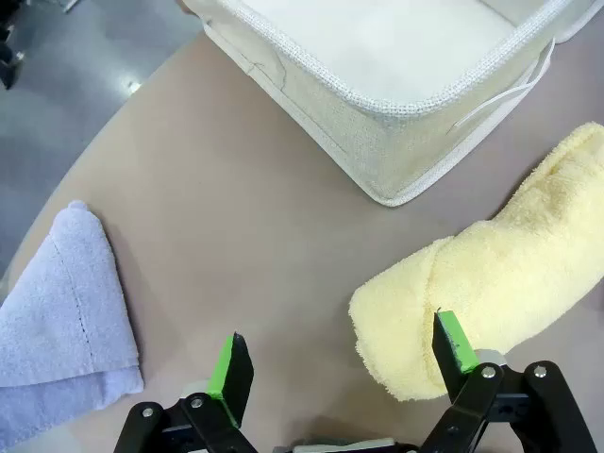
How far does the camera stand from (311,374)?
0.241 m

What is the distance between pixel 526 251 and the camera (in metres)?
0.149

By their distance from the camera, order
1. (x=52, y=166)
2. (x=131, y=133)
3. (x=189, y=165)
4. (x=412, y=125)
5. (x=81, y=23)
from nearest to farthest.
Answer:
(x=412, y=125) → (x=189, y=165) → (x=131, y=133) → (x=52, y=166) → (x=81, y=23)

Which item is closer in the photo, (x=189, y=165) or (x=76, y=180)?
(x=189, y=165)

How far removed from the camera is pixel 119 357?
9.71 inches

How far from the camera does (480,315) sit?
151 mm

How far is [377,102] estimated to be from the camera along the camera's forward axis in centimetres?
11.2

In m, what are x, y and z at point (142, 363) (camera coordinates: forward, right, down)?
(0.277, -0.146, 0.124)

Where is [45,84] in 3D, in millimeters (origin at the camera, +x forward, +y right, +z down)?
(1723, -1742, -999)

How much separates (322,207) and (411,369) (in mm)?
136

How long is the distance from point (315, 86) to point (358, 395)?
0.210m

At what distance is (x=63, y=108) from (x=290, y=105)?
80.52 inches

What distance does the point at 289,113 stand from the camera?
265 millimetres

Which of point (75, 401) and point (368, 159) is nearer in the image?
point (368, 159)

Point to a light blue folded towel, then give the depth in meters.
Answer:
(58, 302), 0.218 meters

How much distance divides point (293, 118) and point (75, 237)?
21.9 centimetres

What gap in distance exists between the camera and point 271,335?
25.2 centimetres

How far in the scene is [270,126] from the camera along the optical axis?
10.71 inches
